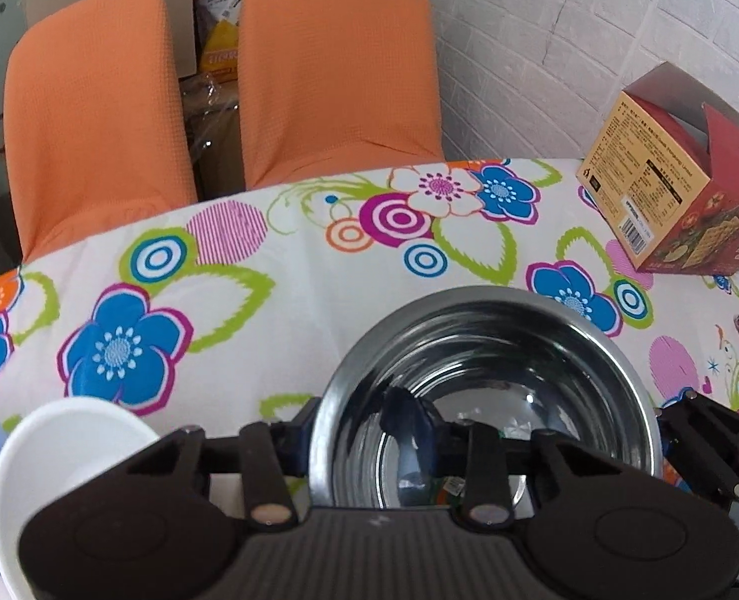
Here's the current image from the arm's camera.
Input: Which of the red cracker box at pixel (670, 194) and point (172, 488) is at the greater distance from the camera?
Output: red cracker box at pixel (670, 194)
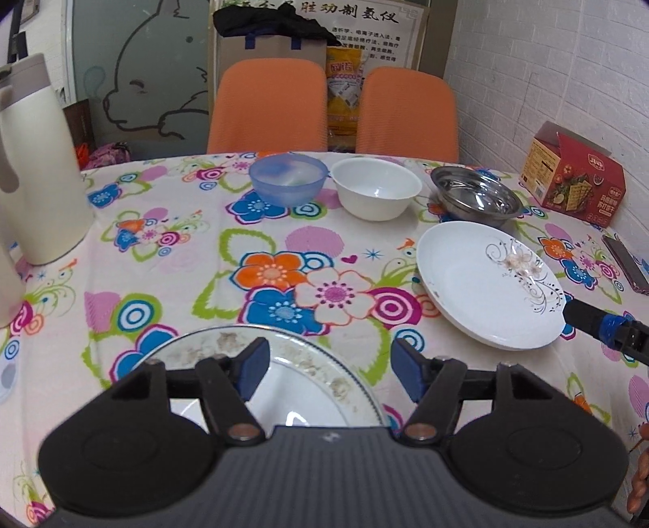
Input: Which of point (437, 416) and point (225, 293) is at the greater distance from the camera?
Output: point (225, 293)
